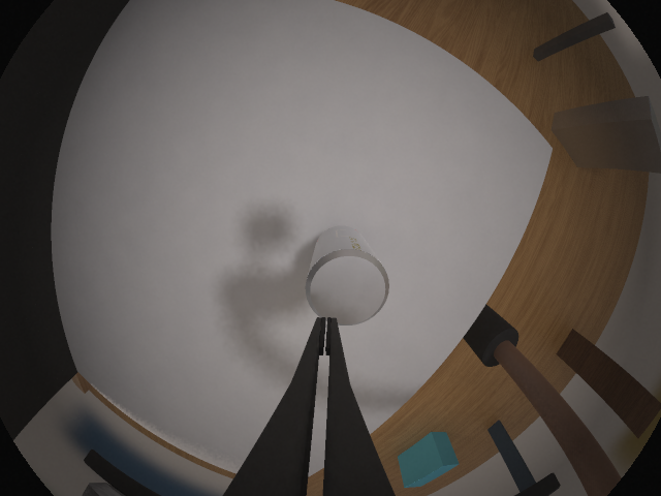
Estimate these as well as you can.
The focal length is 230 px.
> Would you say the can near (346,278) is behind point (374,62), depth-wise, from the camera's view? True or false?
False.
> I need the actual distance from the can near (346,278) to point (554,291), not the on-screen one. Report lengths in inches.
91.1 inches.
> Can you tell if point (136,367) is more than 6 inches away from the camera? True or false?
True.
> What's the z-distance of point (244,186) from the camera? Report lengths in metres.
0.271 metres.
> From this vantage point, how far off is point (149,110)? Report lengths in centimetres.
23.6 centimetres.
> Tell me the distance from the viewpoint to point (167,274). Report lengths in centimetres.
30.1 centimetres.
